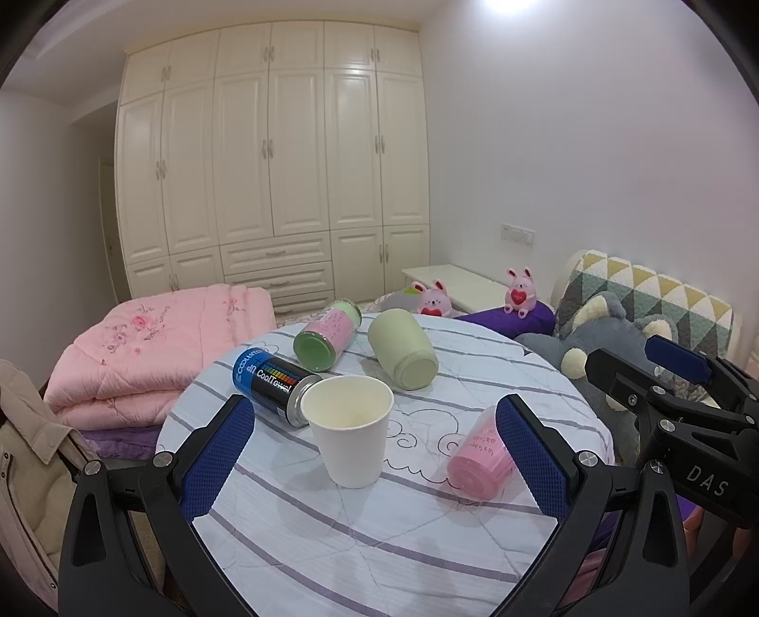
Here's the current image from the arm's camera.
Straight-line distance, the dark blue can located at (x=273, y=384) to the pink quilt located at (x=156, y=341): 83 cm.
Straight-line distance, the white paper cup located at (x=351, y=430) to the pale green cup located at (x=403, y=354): 17 cm.
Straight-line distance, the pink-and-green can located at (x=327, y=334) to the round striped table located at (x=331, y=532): 26 cm.
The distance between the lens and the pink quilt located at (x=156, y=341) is 82 cm.
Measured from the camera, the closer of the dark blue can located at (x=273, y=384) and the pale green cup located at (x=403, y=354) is the dark blue can.
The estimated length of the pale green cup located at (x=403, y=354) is 12 cm.
